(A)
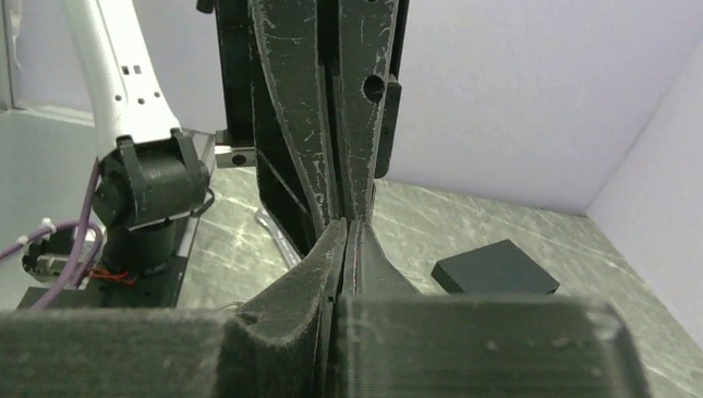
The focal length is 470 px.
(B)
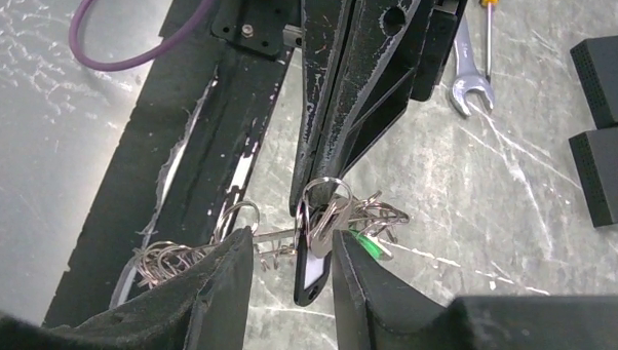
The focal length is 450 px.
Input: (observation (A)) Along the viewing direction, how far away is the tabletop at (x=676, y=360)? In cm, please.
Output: 62cm
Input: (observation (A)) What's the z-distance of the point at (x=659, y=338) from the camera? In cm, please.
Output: 65cm
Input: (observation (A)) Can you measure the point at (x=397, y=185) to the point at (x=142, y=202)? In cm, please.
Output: 47cm
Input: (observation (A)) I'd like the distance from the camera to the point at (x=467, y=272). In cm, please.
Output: 61cm
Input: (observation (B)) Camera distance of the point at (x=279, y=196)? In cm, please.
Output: 42cm
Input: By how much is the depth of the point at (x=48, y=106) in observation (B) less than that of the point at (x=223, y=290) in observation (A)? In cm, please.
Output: 12cm
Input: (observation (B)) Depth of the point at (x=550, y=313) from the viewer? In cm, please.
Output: 3cm
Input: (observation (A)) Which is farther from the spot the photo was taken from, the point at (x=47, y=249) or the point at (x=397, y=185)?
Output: the point at (x=397, y=185)
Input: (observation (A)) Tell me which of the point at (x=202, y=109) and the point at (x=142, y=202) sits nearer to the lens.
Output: the point at (x=142, y=202)
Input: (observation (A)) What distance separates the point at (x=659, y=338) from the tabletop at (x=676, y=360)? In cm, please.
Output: 4cm
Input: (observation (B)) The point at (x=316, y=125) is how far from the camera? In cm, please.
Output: 17cm
